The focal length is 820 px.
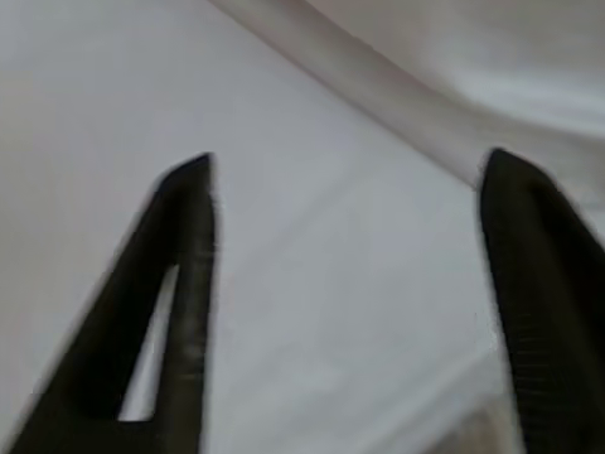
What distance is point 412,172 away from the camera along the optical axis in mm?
245

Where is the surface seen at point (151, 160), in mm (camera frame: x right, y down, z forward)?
(-40, -17, 214)

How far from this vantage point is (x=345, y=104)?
23.4cm

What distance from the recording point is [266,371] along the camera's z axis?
0.230m

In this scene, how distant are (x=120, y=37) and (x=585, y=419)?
6.57 inches

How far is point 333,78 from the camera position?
228 mm

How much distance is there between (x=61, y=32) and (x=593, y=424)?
0.173 metres

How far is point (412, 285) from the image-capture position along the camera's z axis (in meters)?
0.255

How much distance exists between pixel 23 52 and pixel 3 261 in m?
0.054

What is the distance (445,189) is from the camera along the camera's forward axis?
0.825 ft

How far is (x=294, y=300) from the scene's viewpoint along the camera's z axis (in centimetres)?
23.3

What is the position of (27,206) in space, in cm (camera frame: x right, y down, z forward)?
(-6.9, -0.5, 20.3)

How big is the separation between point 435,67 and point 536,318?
126 millimetres

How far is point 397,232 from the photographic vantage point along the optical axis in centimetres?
24.7

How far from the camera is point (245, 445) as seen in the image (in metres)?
0.230

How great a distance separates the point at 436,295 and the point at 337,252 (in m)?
0.042

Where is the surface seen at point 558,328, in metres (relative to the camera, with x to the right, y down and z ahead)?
(0.029, 0.012, 0.095)

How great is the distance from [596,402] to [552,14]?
5.91 inches
